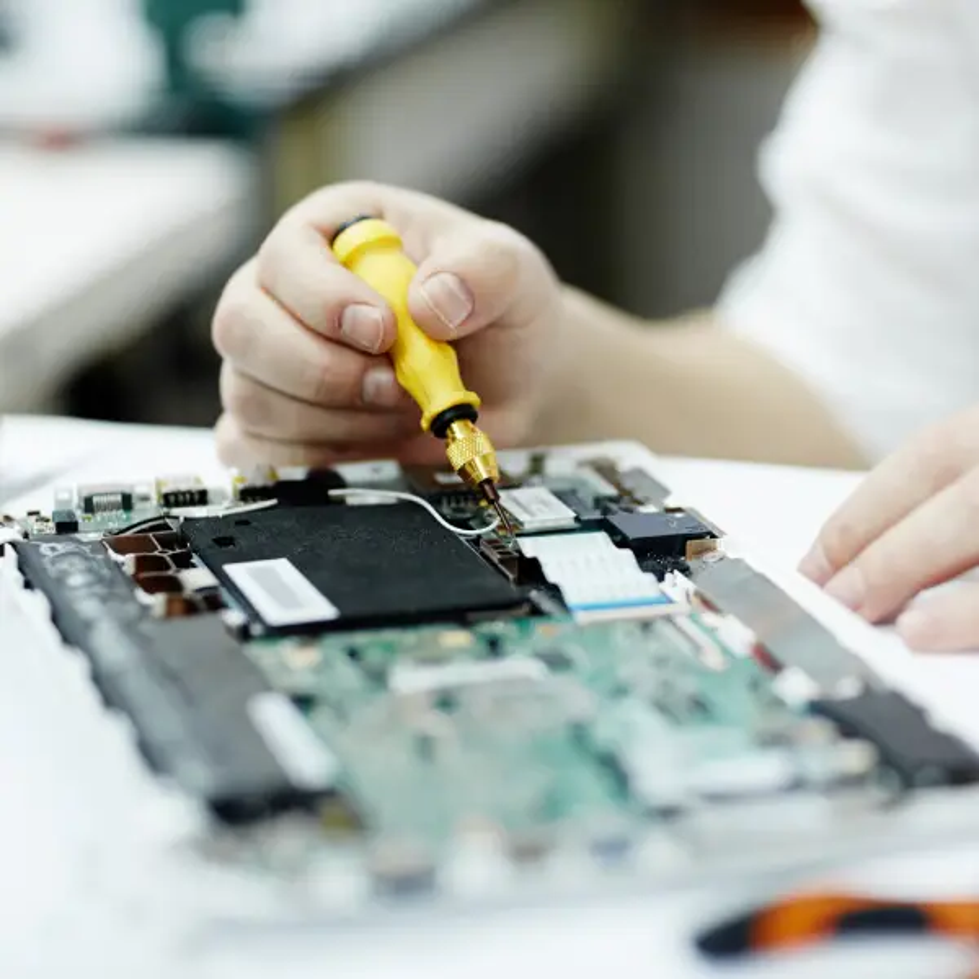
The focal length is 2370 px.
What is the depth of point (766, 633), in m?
0.591
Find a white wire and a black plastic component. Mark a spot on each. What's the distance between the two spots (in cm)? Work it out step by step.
White wire: pixel (420, 503), depth ≈ 68.1 cm
Black plastic component: pixel (361, 563), depth ≈ 62.4 cm
Difference across the image ≈ 2.1 cm
Depth difference = 68.1 - 62.4 = 5.7 cm
Distance = √(difference across the image² + depth difference²) = √(2.1² + 5.7²) = 6.1 cm
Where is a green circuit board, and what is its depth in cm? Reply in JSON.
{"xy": [522, 720], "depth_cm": 54.6}
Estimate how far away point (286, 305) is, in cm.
73.5
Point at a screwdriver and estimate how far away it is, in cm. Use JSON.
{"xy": [421, 356], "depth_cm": 70.6}
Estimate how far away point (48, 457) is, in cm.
77.9
